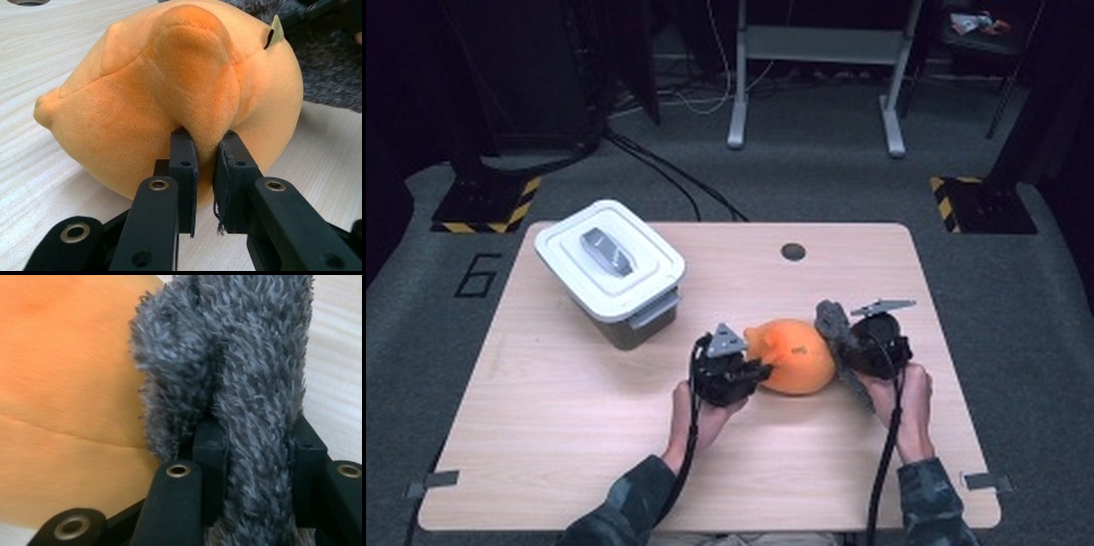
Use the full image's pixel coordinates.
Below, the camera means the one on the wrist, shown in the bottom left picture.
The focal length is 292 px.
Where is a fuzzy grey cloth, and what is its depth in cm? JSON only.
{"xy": [242, 346], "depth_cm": 8.0}
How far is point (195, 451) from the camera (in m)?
0.07
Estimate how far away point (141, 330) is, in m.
0.08
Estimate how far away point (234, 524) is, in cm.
7.7
